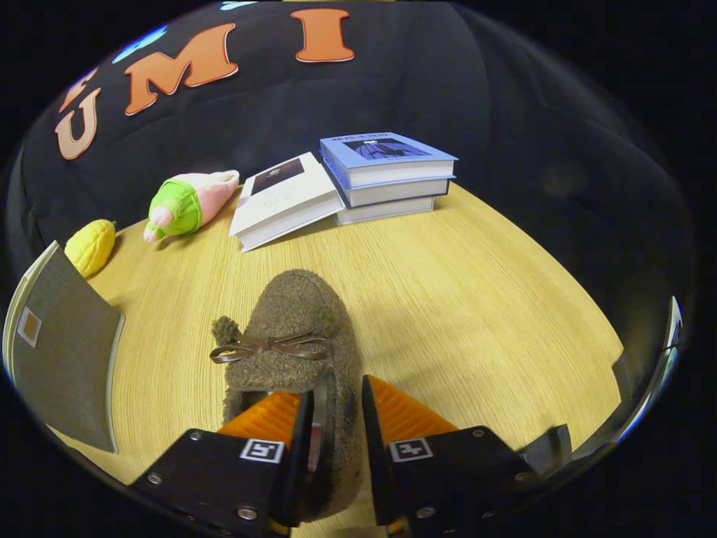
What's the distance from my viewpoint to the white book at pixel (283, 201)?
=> approximately 32.5 cm
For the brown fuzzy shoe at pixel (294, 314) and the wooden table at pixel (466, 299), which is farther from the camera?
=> the wooden table
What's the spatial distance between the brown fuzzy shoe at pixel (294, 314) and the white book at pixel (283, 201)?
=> approximately 23.2 cm
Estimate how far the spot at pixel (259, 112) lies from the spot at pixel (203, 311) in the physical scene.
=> approximately 59.5 cm
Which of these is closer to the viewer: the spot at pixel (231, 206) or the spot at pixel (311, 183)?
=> the spot at pixel (311, 183)
